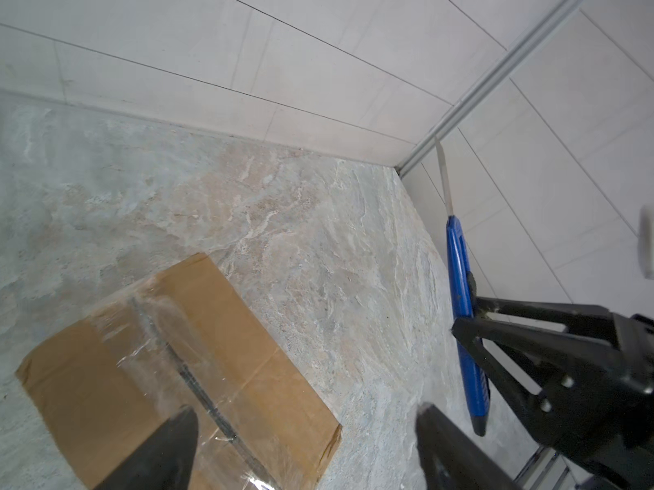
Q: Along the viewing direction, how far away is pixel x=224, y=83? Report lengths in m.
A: I'd say 0.480 m.
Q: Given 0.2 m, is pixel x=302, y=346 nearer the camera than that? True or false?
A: false
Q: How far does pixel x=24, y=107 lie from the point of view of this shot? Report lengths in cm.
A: 35.3 cm from the camera.
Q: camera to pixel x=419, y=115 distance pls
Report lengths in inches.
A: The depth is 29.0 in.
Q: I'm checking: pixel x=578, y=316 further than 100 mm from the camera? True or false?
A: true
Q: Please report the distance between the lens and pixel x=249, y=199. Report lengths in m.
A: I'd say 0.486 m.
